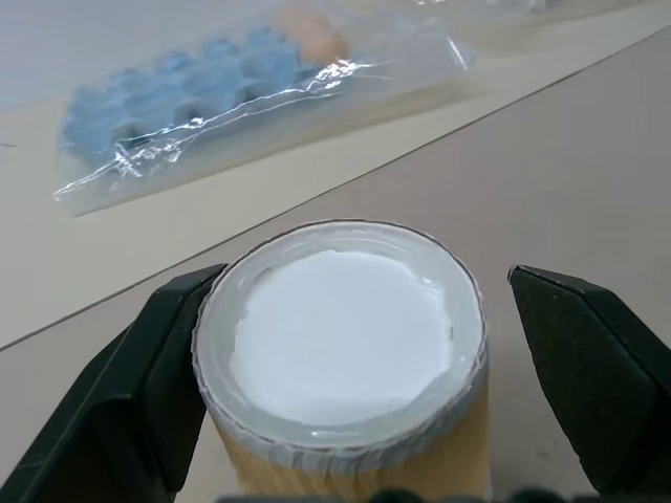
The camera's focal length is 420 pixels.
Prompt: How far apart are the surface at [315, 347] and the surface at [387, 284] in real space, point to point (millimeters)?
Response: 18

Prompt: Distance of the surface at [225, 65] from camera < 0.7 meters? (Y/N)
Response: Y

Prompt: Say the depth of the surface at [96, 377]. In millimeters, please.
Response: 60

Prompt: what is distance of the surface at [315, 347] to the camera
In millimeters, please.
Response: 70

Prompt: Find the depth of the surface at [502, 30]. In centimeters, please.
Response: 37.3

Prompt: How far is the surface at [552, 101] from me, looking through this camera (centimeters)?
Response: 28.9

